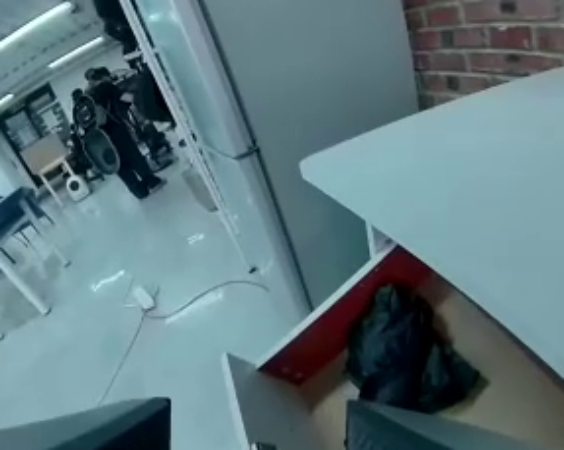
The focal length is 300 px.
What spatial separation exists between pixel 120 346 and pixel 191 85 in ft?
3.96

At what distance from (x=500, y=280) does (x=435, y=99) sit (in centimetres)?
84.3

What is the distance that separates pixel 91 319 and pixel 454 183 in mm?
1858

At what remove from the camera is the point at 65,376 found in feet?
3.72

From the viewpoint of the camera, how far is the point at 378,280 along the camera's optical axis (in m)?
0.38

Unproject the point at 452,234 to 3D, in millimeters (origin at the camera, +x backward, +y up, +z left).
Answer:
(-176, -4, -108)

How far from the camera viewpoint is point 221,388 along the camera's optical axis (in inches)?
37.06

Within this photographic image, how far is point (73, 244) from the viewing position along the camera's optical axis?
2.60 m

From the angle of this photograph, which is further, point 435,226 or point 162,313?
point 162,313

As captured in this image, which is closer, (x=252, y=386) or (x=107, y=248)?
(x=252, y=386)

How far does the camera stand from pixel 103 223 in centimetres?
284.3

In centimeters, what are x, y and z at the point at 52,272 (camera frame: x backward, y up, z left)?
(-223.2, -38.7, 208.5)

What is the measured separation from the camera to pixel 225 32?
0.53 metres

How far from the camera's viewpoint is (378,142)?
0.33m

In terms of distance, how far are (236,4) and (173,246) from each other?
1.61 metres

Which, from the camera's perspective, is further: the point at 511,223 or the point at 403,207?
the point at 403,207

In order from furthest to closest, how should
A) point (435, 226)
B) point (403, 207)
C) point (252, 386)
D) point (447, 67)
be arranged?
point (447, 67)
point (252, 386)
point (403, 207)
point (435, 226)

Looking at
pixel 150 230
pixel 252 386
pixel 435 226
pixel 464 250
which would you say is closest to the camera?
pixel 464 250

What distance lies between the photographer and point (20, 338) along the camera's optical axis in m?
1.51

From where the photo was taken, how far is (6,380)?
3.932 feet

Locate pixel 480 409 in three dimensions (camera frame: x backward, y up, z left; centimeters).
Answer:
(-26.5, -20.0, -22.8)

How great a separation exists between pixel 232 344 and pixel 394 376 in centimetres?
89.9

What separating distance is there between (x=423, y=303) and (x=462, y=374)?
9.7 cm
